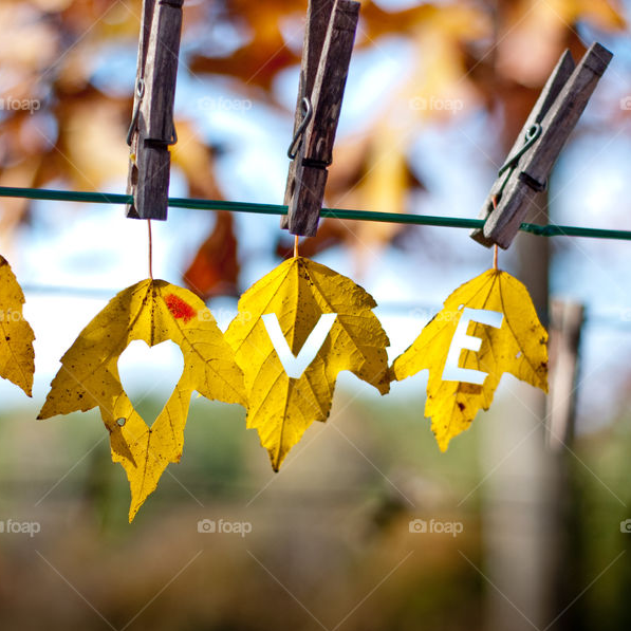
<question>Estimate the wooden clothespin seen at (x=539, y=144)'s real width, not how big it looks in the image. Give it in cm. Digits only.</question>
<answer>1.5</answer>
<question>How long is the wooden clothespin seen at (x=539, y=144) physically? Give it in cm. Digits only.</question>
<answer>8.0</answer>
